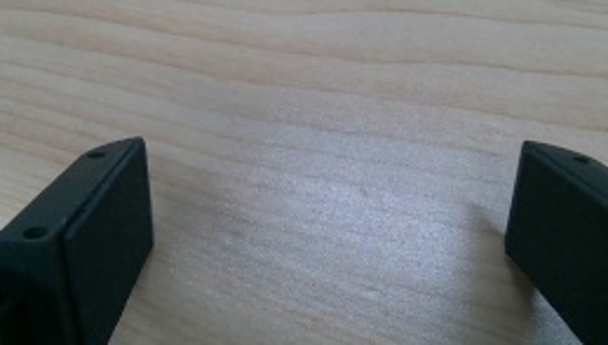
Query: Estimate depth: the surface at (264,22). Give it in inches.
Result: 5.0 inches
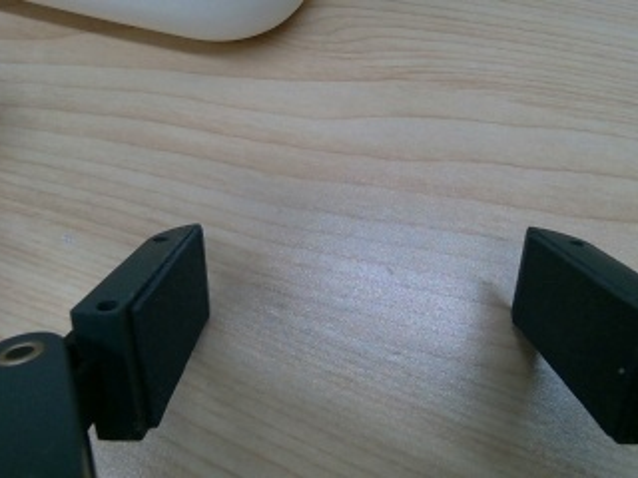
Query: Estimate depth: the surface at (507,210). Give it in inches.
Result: 4.6 inches
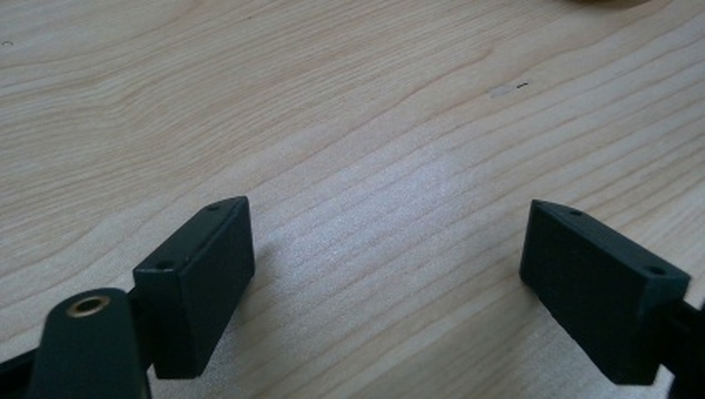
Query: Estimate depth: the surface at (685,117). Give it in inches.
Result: 5.2 inches
